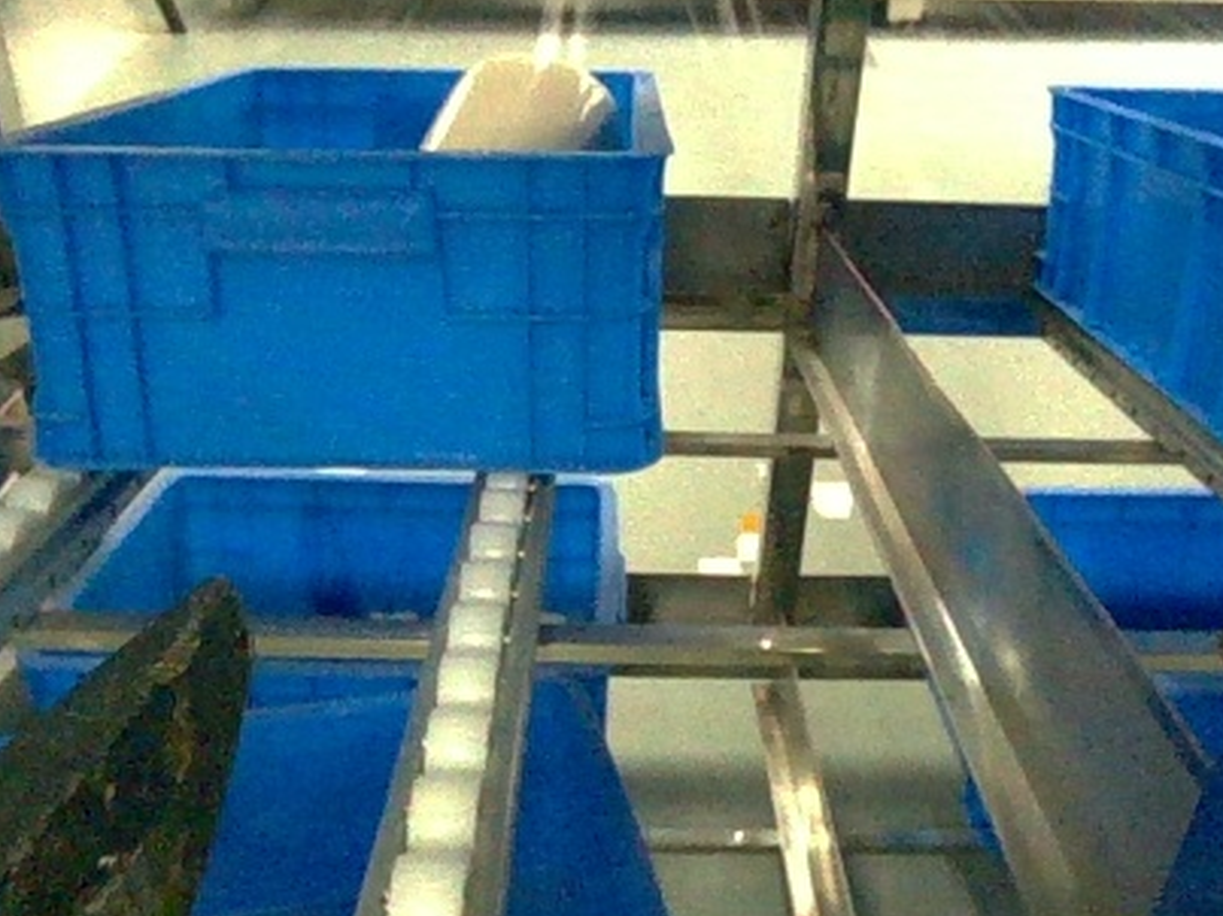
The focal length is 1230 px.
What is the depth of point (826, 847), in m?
0.96
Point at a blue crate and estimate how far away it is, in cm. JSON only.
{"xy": [268, 286], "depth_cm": 57.7}
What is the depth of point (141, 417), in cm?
59.8
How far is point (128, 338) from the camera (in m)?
0.58
